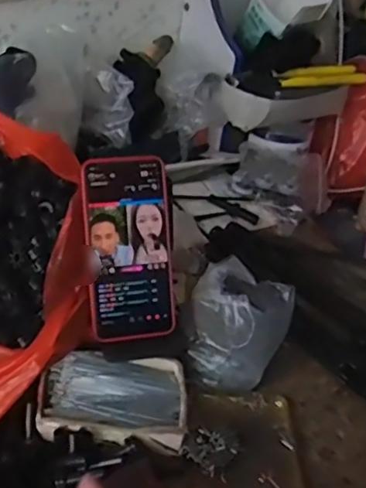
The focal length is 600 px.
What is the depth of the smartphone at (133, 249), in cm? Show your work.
Edges: (123, 157), (138, 338)
True size across the view ~ 16.5 cm
Size in pixels = sqrt((138 - 123)**2 + (338 - 157)**2) = 182 px
Distance = focal length * true size / size in pixels = 600 * 16.5 / 182 = 54.4 cm
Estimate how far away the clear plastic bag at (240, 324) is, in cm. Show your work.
Edges: (252, 274), (196, 382)
True size across the view ~ 12.1 cm
Size in pixels = sqrt((252 - 196)**2 + (382 - 274)**2) = 122 px
Distance = focal length * true size / size in pixels = 600 * 12.1 / 122 = 59.5 cm
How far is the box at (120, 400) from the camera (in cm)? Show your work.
Edges: (38, 393), (187, 404)
True size across the view ~ 13.3 cm
Size in pixels = sqrt((187 - 38)**2 + (404 - 393)**2) = 149 px
Distance = focal length * true size / size in pixels = 600 * 13.3 / 149 = 53.6 cm
